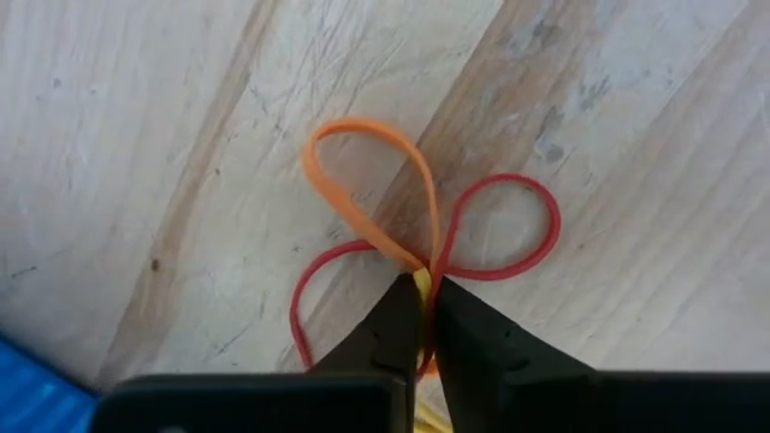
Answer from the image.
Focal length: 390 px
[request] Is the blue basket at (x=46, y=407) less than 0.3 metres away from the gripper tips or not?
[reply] yes
